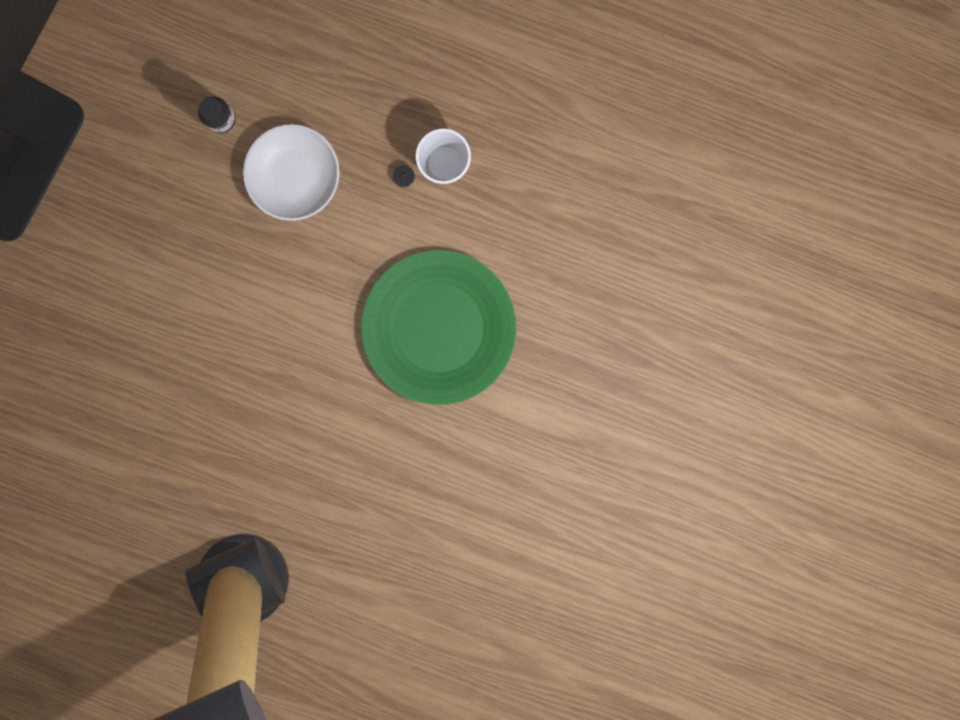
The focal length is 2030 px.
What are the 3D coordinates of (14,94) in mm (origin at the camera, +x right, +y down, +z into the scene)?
(-645, -368, 2817)

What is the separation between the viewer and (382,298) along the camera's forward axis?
281.0 centimetres

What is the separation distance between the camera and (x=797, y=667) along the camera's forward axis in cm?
282.2

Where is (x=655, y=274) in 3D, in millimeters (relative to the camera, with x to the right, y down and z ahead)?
(244, -119, 2824)

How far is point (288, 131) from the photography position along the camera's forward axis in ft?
9.205

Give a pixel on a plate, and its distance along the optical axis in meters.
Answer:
[439,327], 2.821 meters

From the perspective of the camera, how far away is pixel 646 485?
282.3cm

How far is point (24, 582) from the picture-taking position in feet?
9.266

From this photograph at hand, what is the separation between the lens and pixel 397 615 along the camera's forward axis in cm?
282.3

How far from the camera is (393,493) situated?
2824 mm

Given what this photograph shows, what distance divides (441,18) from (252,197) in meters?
0.362

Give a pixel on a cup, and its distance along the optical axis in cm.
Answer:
(443,156), 282.2 cm

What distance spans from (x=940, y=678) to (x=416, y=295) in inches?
35.46

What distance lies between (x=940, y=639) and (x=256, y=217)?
43.93 inches

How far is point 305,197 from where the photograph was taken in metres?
2.821

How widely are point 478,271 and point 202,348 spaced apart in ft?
1.307
